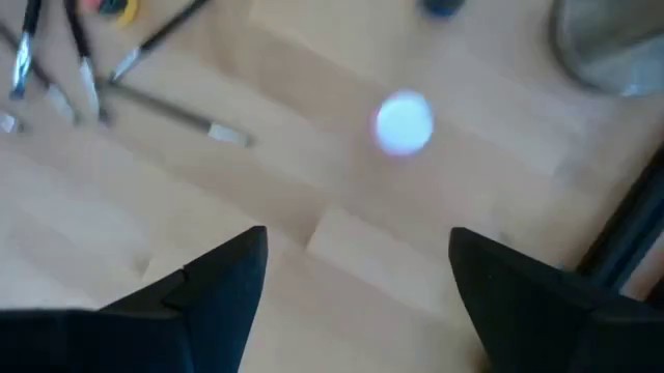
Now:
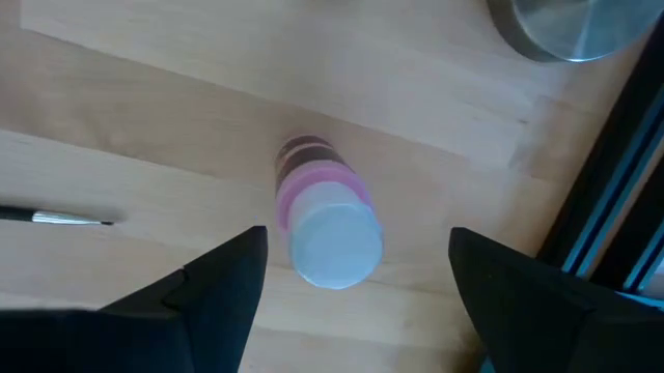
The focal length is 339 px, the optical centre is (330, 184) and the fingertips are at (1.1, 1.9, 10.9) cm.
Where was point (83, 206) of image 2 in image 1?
[236, 125]
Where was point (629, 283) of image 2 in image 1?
out of view
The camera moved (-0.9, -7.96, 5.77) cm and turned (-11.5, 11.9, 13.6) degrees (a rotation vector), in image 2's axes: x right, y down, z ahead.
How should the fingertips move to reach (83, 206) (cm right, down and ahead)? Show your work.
In image 1: (236, 125)
Lens distortion: small
With the camera's turn undone = (236, 125) rotated by (11.5, -11.9, -13.6) degrees = (125, 80)
Disparity in y = 80 - 206 = -126 px
Pixels from centre = 80 - 184 = -104 px
Depth = (focal length * move down - pixels from centre * move ahead) / disparity = (339 * (-7.96) - (-104) * 5.77) / (-126) = (-2698.44 - (-600.08)) / (-126) = -2098.36 / (-126) = 16.7 cm
Right of the camera = (x - centre x) * depth / focal length = (83 - 330) * 16.7 / 339 = -12.2 cm
Down from the camera = (y - centre y) * depth / focal length = (206 - 184) * 16.7 / 339 = 1.1 cm
From the fingertips = (right, down, depth) - fingertips = (-12.2, 1.1, 16.7) - (1.1, 1.9, 10.9) = (-13.3, -0.8, 5.8) cm
Between the fingers? no
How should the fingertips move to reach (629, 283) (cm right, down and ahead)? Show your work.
In image 1: out of view, so can't triangulate
Estimated depth ~ 21.9 cm
Right of the camera ~ 19.6 cm
Down from the camera ~ 6.5 cm
From the fingertips = (right, down, depth) - fingertips = (19.6, 6.5, 21.9) - (1.1, 1.9, 10.9) = (18.5, 4.6, 11.0) cm
Between the fingers? no
